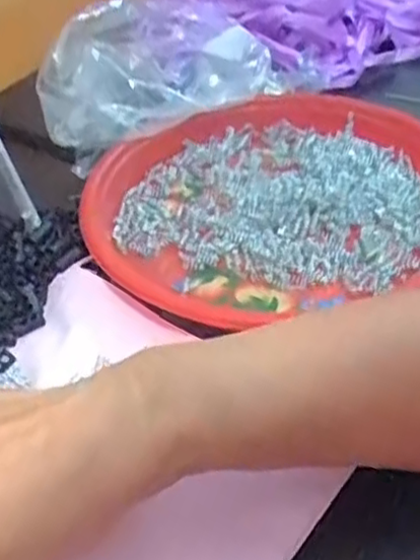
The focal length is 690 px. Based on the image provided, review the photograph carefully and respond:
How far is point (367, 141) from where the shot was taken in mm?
480

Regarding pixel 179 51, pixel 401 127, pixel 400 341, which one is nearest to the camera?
pixel 400 341

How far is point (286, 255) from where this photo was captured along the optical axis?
0.411m

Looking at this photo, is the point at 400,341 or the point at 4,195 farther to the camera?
the point at 4,195

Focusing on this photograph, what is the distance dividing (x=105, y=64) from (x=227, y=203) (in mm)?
124

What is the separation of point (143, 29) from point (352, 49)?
168 mm

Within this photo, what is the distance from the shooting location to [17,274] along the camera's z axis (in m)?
0.422

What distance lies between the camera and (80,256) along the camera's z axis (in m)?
0.425

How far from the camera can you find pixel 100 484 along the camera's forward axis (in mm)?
238

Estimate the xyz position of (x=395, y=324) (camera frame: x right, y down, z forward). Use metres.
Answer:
(0.073, 0.017, 0.273)

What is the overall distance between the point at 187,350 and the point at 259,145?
0.928 feet

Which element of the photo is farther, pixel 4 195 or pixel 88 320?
pixel 4 195

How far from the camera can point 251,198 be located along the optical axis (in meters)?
0.442

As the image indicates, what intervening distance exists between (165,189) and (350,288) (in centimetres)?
15.2

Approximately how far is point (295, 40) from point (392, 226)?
0.223 m

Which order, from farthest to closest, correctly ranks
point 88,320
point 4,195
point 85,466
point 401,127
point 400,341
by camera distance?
1. point 401,127
2. point 4,195
3. point 88,320
4. point 400,341
5. point 85,466

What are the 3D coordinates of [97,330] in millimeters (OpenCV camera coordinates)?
(-62, 28, 379)

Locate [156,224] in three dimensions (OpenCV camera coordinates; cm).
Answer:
(-3.4, -3.5, 44.6)

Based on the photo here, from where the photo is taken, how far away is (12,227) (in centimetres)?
43.3

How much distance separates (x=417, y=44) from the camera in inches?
23.59

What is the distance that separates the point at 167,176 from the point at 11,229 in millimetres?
117

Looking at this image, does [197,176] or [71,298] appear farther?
[197,176]

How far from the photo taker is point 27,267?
0.425 m
